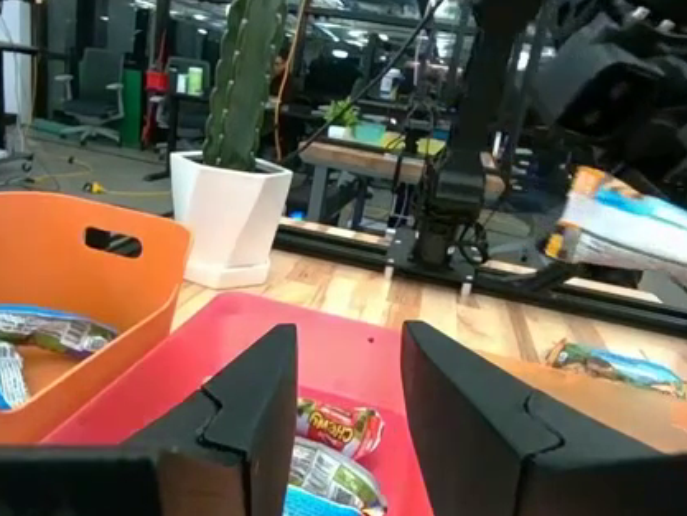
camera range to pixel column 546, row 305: 80.7 cm
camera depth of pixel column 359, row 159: 207.9 cm
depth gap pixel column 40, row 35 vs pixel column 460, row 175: 402.6 cm
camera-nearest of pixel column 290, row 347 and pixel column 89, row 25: pixel column 290, row 347
